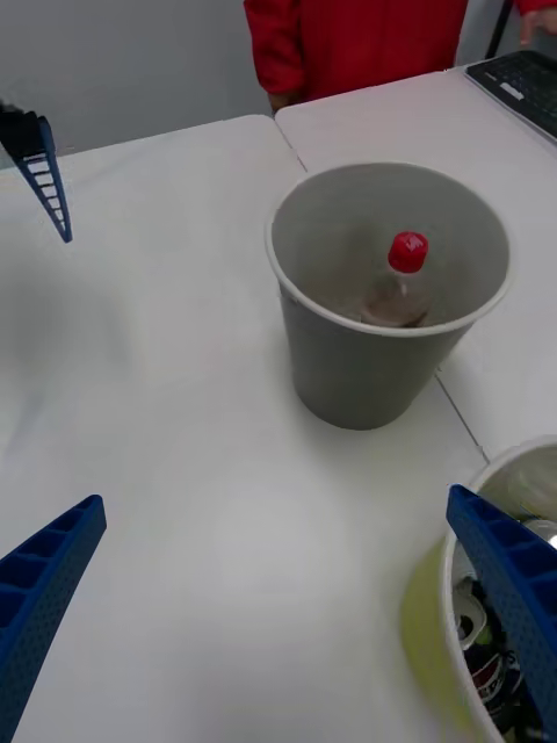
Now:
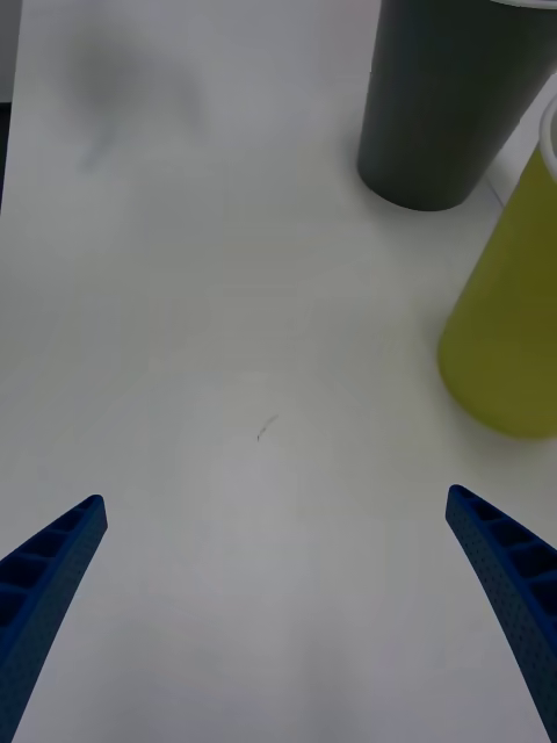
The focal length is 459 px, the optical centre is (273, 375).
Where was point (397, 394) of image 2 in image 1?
[360, 695]
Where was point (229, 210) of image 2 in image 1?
[164, 474]
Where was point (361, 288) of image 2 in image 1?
[310, 554]
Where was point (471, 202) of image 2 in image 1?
[417, 404]
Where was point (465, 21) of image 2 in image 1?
[358, 343]
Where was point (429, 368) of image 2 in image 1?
[391, 651]
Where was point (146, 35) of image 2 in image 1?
[66, 253]
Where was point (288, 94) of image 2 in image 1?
[214, 299]
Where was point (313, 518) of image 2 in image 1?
out of view
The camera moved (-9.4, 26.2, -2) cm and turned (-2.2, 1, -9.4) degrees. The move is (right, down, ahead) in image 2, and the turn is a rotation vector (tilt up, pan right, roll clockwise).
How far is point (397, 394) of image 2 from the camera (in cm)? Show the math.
Same point in image 1: (360, 695)
Lens distortion: too large to triangulate
Depth by eye ≈ 43.4 cm
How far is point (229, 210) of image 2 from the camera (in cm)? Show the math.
Same point in image 1: (164, 474)
Lens distortion: small
Without the rotation = (164, 474) rotated by (2.2, -1, 9.4) degrees = (143, 437)
Disparity in y = 437 − 210 = 227 px
Pixels from centre = 437 − 375 = 62 px
Depth = (focal length × move down − pixels from centre × move ahead) / disparity = (459 × 26.2 − 62 × (-2)) / 227 = (12025.8 − (-124)) / 227 = 12149.8 / 227 = 53.5 cm
